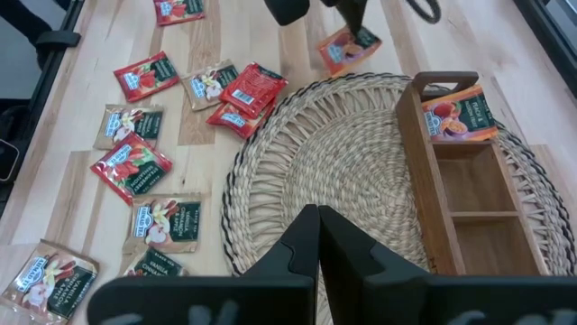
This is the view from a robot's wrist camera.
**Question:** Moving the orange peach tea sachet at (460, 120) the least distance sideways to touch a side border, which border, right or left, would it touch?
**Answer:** right

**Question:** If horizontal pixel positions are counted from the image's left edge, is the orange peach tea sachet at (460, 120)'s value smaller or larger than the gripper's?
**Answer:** larger

